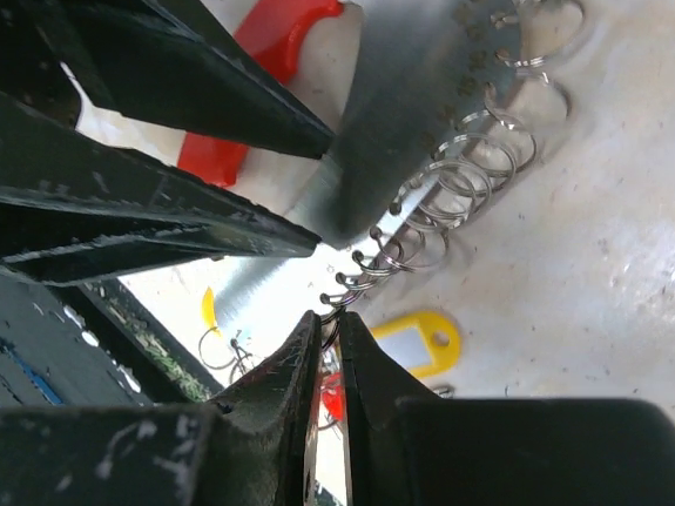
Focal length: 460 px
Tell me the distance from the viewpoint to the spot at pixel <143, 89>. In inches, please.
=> I'd estimate 5.1 inches.
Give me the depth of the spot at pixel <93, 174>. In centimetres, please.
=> The depth is 8.8 centimetres.
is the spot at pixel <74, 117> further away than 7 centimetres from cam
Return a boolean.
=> True
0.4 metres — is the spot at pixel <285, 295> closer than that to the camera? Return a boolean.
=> True
